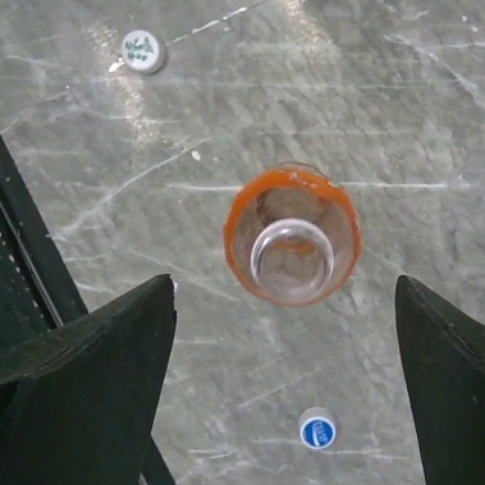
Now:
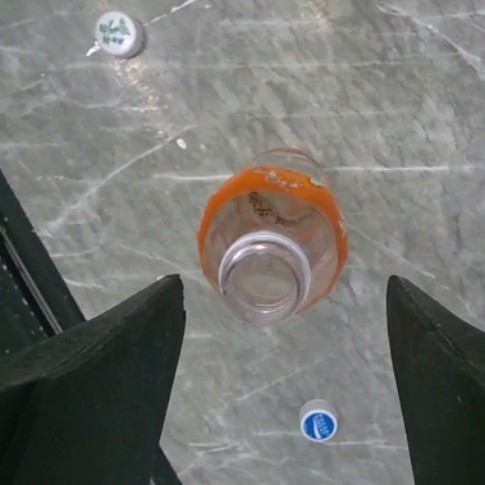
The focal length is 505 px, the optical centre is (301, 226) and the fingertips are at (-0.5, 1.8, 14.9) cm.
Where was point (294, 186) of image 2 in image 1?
[314, 186]
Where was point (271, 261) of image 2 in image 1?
[301, 243]
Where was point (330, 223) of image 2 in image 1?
[347, 219]
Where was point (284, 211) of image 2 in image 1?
[306, 206]
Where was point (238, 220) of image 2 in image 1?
[266, 210]
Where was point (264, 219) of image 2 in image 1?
[288, 212]
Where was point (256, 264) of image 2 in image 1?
[287, 245]
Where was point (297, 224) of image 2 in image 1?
[318, 217]
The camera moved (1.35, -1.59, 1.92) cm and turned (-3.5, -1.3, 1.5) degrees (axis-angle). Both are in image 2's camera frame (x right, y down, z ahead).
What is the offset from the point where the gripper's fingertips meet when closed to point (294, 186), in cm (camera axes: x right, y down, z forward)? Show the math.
Match in image 1: (314, 186)
Lens distortion: small
With the camera's turn undone = (314, 186) rotated by (3.5, 1.3, -1.5) degrees = (324, 154)
Shift in y = 154 - 186 = -32 px
Pixels from centre = 154 - 226 = -72 px
Depth = (focal length · move down - pixels from centre · move ahead) / shift = (505 · (-1.59) - (-72) · 1.92) / (-32) = (-802.95 - (-138.24)) / (-32) = -664.71 / (-32) = 20.8 cm
Right of the camera = (x - centre x) · depth / focal length = (294 - 301) · 20.8 / 505 = -0.3 cm
Down from the camera = (y - centre y) · depth / focal length = (186 - 226) · 20.8 / 505 = -1.6 cm
Offset = (right, down, depth) - fingertips = (-0.3, -1.6, 20.8) - (-0.5, 1.8, 14.9) = (0.2, -3.4, 5.9) cm
Between the fingers? no
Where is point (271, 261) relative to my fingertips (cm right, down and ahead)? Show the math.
Match in image 1: (301, 243)
Lens distortion: small
With the camera's turn undone = (301, 243) rotated by (3.5, 1.3, -1.5) degrees = (313, 212)
Shift in y = 212 - 261 = -49 px
Pixels from centre = 212 - 226 = -14 px
Depth = (focal length · move down - pixels from centre · move ahead) / shift = (505 · (-1.59) - (-14) · 1.92) / (-49) = (-802.95 - (-26.88)) / (-49) = -776.07 / (-49) = 15.8 cm
Right of the camera = (x - centre x) · depth / focal length = (271 - 301) · 15.8 / 505 = -0.9 cm
Down from the camera = (y - centre y) · depth / focal length = (261 - 226) · 15.8 / 505 = 1.1 cm
Offset = (right, down, depth) - fingertips = (-0.9, 1.1, 15.8) - (-0.5, 1.8, 14.9) = (-0.4, -0.7, 0.9) cm
Between the fingers? maybe
